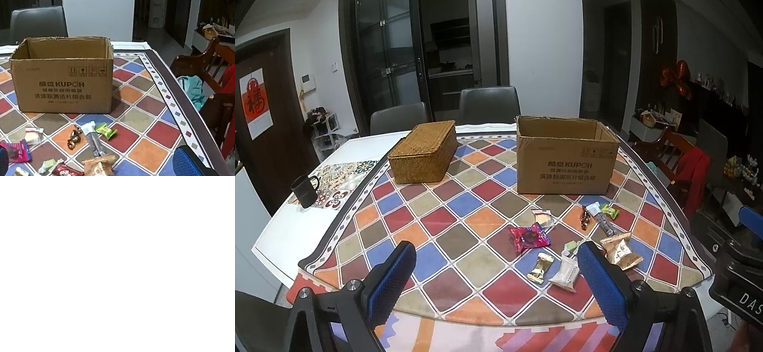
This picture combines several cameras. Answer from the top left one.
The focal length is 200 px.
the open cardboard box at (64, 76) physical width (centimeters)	23
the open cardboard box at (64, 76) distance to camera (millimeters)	432
